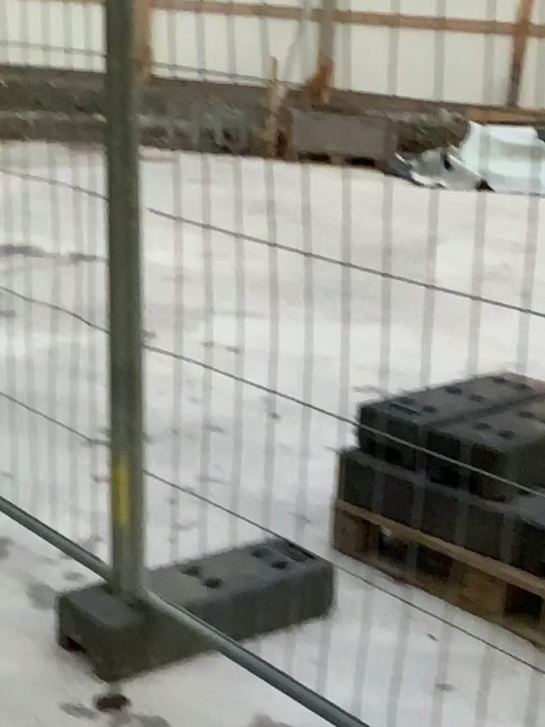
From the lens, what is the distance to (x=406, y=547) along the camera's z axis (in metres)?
3.44

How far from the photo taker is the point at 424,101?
7.18 ft

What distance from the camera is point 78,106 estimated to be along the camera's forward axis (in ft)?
9.59

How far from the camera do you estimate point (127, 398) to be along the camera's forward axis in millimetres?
2905

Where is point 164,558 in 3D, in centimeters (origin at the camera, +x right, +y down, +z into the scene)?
(-28, 51, 345)

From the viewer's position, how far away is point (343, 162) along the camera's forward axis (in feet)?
7.56

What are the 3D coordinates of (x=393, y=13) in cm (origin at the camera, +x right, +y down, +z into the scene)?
(20, -56, 216)

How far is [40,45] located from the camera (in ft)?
10.0

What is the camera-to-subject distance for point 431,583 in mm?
3391

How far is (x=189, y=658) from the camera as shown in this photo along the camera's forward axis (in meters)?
3.05

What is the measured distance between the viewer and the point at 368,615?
328 centimetres

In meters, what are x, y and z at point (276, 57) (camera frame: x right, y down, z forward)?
(0.01, -0.54, 2.38)
